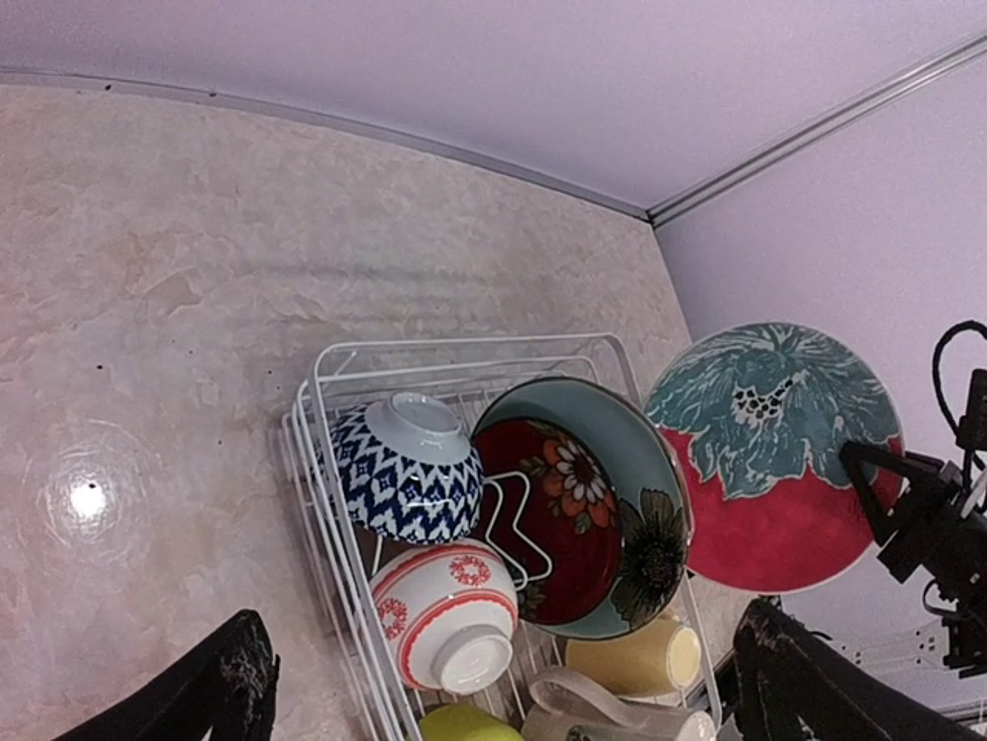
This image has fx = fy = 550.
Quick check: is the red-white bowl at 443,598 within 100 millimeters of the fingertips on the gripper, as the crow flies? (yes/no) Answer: No
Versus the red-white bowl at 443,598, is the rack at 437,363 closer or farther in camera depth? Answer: Farther
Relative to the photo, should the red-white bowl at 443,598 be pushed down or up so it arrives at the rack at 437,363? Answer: Up
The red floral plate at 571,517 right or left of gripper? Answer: Right
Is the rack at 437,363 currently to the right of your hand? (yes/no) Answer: No
